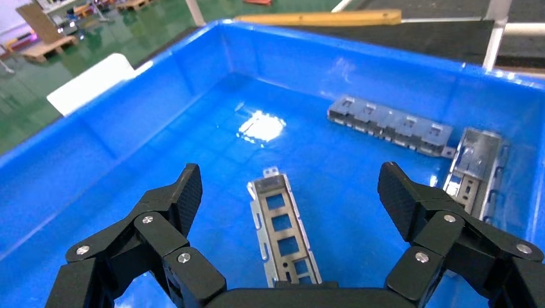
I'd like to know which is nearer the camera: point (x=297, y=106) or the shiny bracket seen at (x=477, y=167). shiny bracket seen at (x=477, y=167)
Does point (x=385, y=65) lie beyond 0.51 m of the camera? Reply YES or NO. NO
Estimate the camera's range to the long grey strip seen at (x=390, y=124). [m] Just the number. 0.281
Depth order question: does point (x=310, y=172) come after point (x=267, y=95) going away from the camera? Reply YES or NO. NO
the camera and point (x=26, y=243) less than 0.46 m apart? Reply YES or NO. YES
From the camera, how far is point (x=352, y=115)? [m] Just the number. 0.297
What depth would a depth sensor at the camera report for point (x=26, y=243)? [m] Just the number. 0.256
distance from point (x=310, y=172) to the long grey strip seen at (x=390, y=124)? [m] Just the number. 0.095
